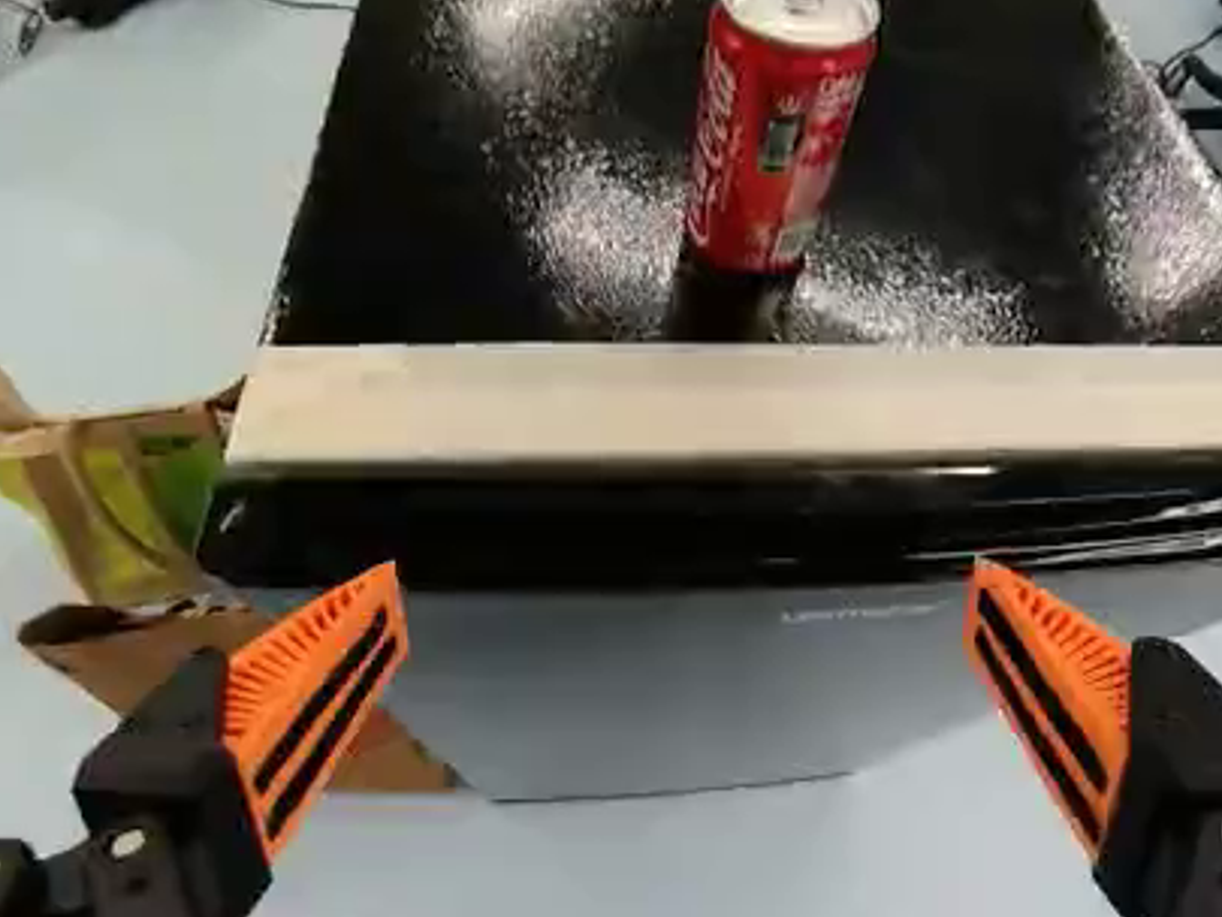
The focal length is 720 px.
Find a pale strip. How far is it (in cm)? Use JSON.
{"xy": [773, 408], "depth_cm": 27.7}
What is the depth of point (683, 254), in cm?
32.1
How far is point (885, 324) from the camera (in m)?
0.31
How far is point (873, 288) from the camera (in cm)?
32.2
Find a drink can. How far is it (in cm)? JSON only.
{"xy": [786, 116], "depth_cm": 24.8}
